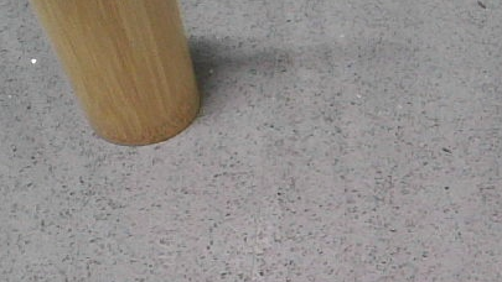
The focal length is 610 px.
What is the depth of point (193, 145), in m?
0.420
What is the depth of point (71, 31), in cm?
34.4
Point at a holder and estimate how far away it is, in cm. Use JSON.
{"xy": [109, 32], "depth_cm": 34.4}
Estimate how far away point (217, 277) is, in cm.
35.2
